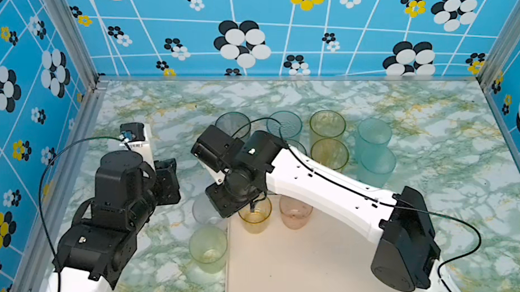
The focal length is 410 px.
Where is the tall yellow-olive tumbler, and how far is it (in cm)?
(325, 120), 97.6 cm
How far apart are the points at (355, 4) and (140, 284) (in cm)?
84.8
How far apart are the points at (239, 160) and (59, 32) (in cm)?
75.7
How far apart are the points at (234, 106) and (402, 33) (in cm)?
51.0
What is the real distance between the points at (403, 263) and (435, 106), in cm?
74.5
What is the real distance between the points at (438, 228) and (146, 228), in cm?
66.2
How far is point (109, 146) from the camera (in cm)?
108.6
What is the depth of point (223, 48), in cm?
119.1
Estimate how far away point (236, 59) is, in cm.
122.5
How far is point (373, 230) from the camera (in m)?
0.535
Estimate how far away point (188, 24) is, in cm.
111.3
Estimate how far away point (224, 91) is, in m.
1.200
